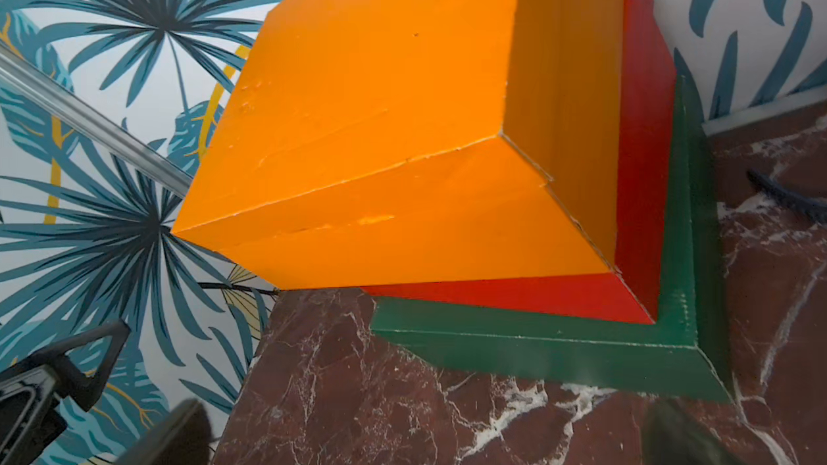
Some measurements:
**Question:** Printed on a clear overhead transparency and flipped over, which side of the orange shoebox located at [414, 152] would the dark green shoebox located at [668, 358] show up on, right or left?
**Answer:** Left

**Question:** From the camera's point of view, which way should the gripper move to reach the dark green shoebox located at [668, 358], left or right?
**Answer:** Right

**Question:** At a constant speed, which of the dark green shoebox located at [668, 358] or the orange shoebox located at [414, 152] would the camera reach sooner if heading straight for it?
**Answer:** The orange shoebox

**Question:** If the two were slid sideways, each keeping its distance from the camera, until they overlapped in the picture, which of the dark green shoebox located at [668, 358] or the orange shoebox located at [414, 152] would be partly hidden?
**Answer:** The dark green shoebox

